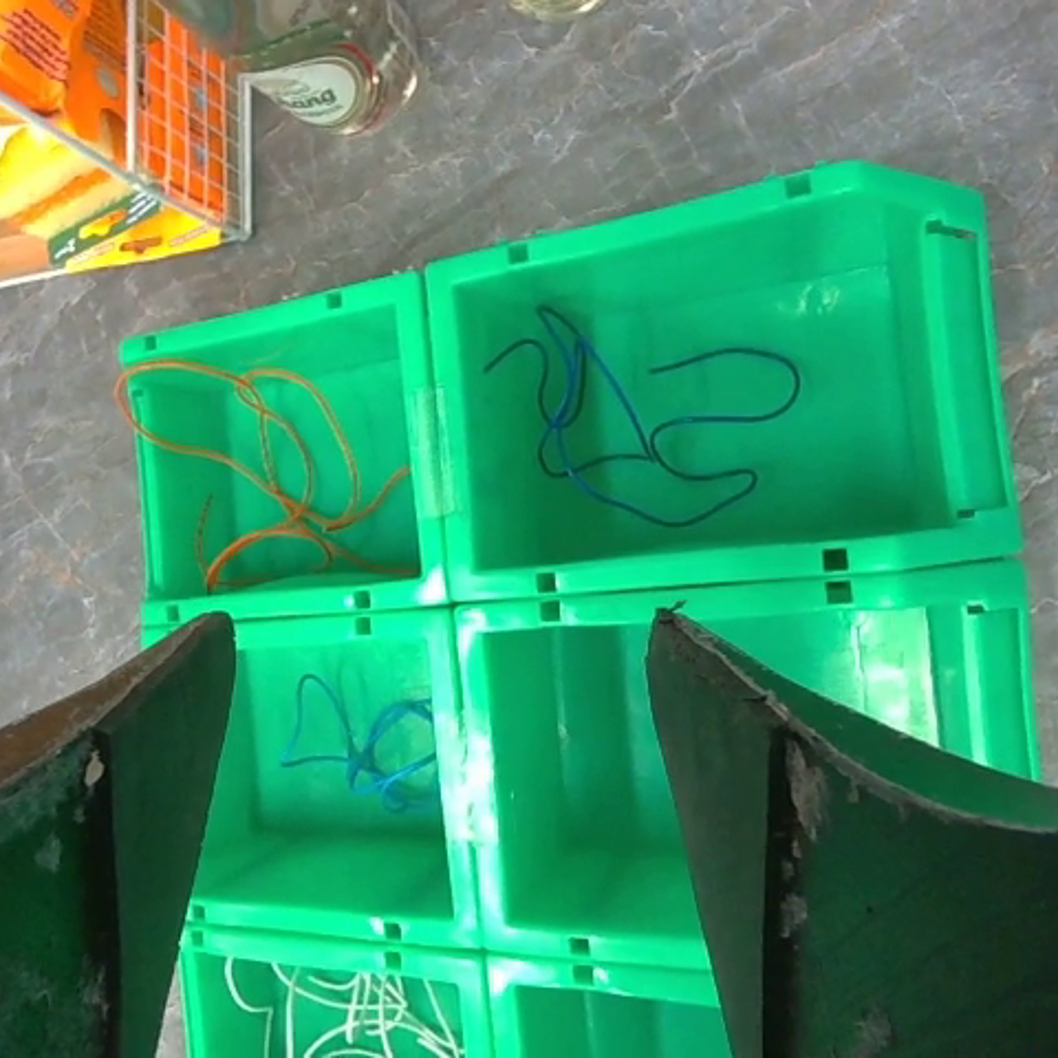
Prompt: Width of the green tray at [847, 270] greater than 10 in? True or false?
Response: False.

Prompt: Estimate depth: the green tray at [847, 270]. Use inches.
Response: 12.4 in.

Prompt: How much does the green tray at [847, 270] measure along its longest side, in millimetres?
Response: 180 mm.

